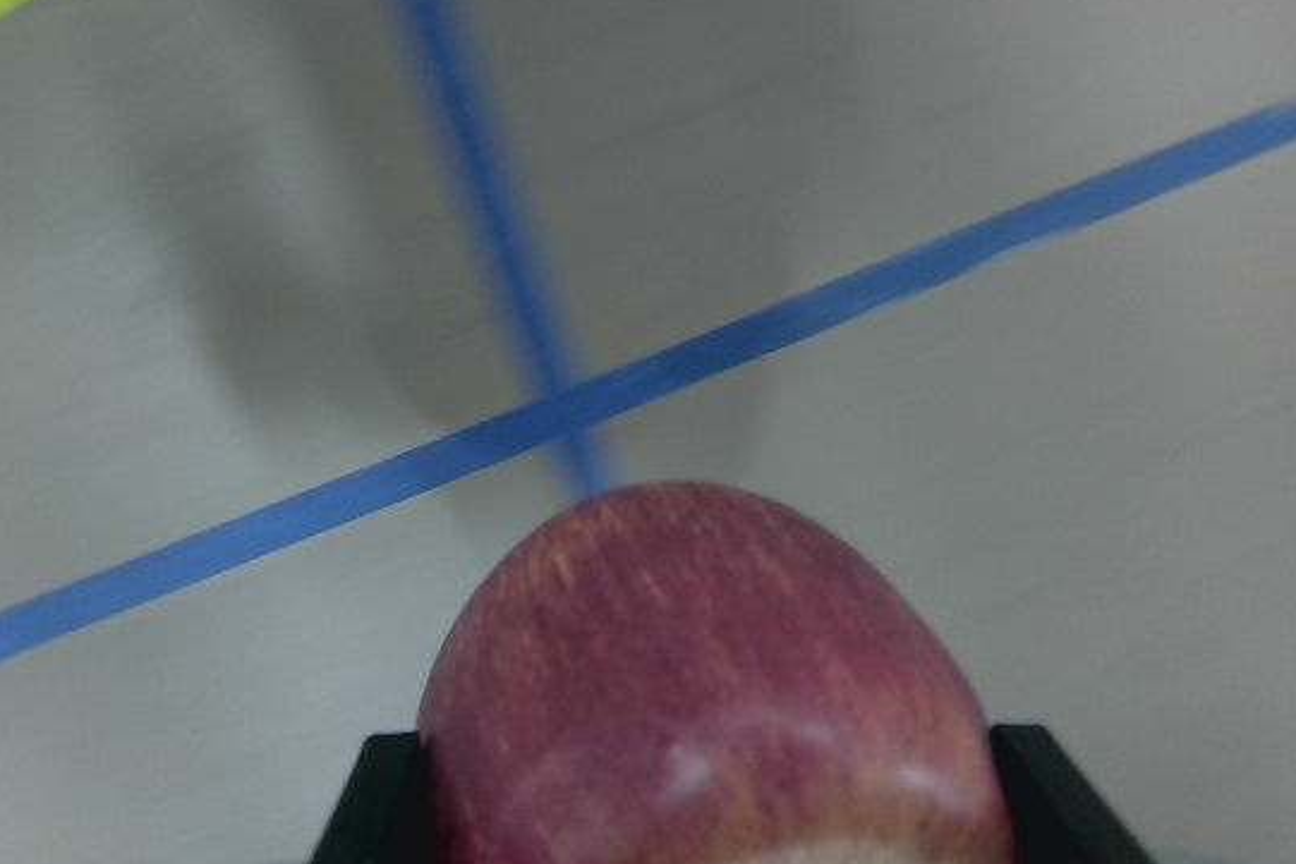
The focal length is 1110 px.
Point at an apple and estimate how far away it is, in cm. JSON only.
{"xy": [695, 726], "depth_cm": 12.5}
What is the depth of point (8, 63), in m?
0.203
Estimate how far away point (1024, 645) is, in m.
0.283
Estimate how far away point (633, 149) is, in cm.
23.1
